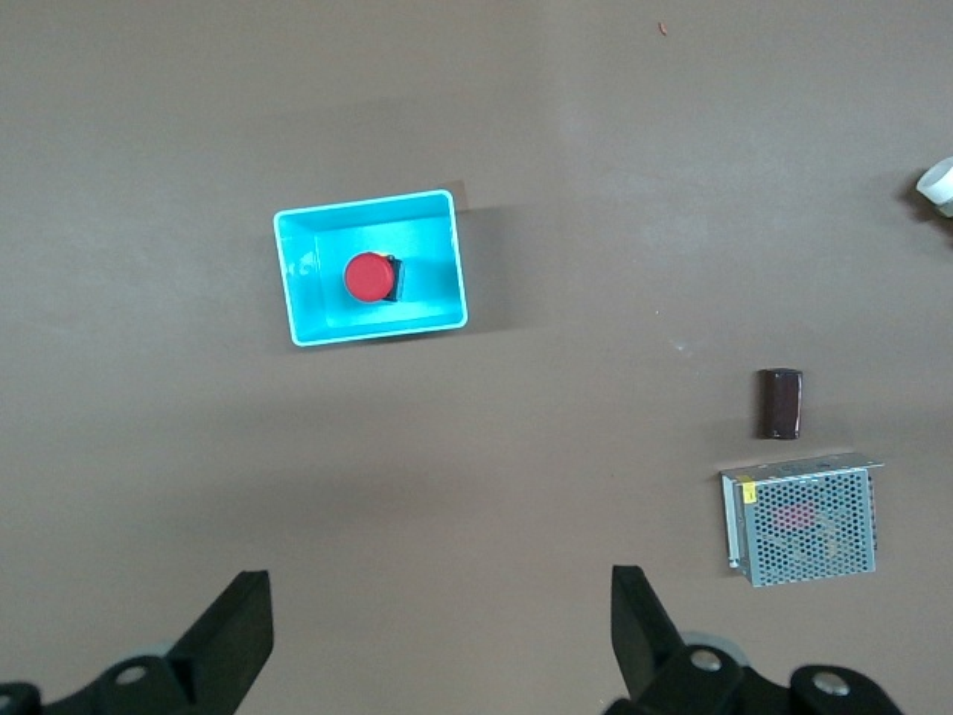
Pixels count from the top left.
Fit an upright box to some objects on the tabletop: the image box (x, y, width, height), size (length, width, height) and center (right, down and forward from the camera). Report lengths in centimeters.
- metal power supply: [719, 453, 164, 134]; [12.6, 10.4, 3.8]; [29.0, 14.4, 51.8] cm

